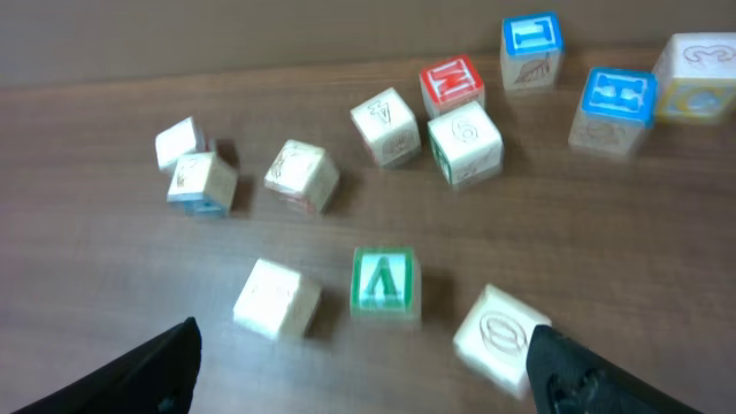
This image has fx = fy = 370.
Along the tool axis, the whitish wooden cube at (x=491, y=339) sits beyond the tool tip by 48 mm.
My fingers reach the red-marked cube at (x=453, y=86) once I move 51 mm to the right, 44 mm up and 155 mm forward.
In this image, the whitish wooden cube at (x=491, y=339) sits on the gripper's right.
